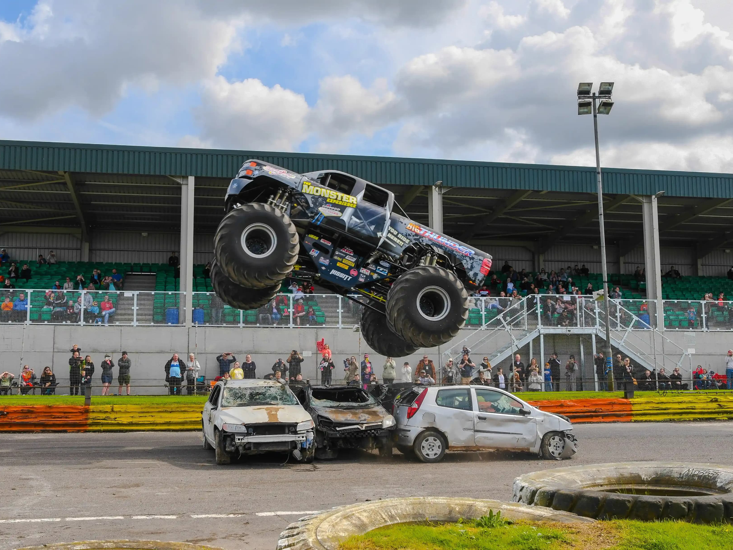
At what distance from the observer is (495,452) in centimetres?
1482

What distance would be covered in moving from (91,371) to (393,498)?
58.9 ft

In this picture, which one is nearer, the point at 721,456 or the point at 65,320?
the point at 721,456

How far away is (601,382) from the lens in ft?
81.7

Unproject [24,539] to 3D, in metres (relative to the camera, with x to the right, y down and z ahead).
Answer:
(-3.33, 2.58, 7.20)

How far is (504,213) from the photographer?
37.4 metres

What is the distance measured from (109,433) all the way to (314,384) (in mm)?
5693

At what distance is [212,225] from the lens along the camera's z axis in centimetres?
3923

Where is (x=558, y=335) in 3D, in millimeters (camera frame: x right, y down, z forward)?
(6765, 2112, 26621)

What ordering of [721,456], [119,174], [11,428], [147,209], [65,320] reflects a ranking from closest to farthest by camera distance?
1. [721,456]
2. [11,428]
3. [65,320]
4. [119,174]
5. [147,209]

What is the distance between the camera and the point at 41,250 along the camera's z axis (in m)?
38.6

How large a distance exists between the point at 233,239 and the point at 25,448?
6.65m

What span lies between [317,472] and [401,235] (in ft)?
15.7

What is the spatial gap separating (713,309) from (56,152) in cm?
2555

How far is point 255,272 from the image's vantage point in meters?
12.4

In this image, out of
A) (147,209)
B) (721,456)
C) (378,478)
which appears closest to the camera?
(378,478)

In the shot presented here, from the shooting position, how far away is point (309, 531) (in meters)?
4.64

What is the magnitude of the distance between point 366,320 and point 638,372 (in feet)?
45.5

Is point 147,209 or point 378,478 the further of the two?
point 147,209

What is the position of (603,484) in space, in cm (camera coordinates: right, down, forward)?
(200, 176, 639)

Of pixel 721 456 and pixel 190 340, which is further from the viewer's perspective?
pixel 190 340

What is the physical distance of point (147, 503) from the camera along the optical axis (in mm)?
9145

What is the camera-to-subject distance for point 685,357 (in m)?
28.3
